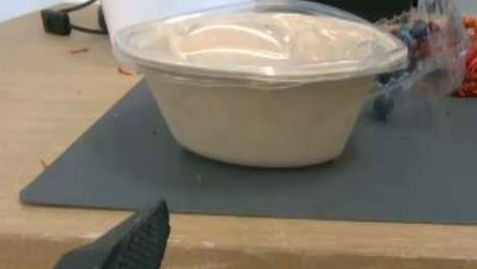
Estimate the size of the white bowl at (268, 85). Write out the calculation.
Actual span ≈ 17.3 cm
Endpoints: (159, 106), (406, 60)
Span in pixels = √((406 - 159)² + (106 - 60)²) = 251 px
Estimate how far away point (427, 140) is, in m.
0.333
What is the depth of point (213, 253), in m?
0.224
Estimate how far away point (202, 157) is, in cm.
30.2
